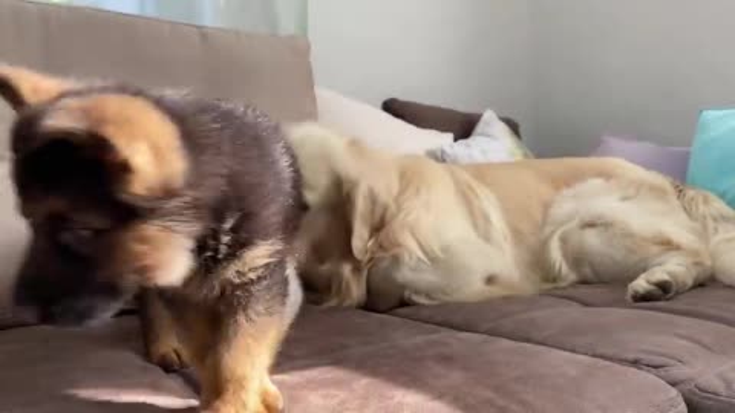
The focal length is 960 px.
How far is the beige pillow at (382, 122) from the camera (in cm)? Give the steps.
Opposite edges: (314, 91), (453, 141)
Physical size ≈ 36.7 cm
Apparent size = √((453 − 314)² + (141 − 91)²) = 148 px
Distance from the camera = focal length × physical size ÷ apparent size = 960 × 36.7 ÷ 148 = 238.1 cm
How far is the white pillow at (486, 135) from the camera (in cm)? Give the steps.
Opposite edges: (427, 153), (531, 153)
Physical size ≈ 30.0 cm
Apparent size = 531 − 427 = 104 px
Distance from the camera = focal length × physical size ÷ apparent size = 960 × 30.0 ÷ 104 = 276.9 cm
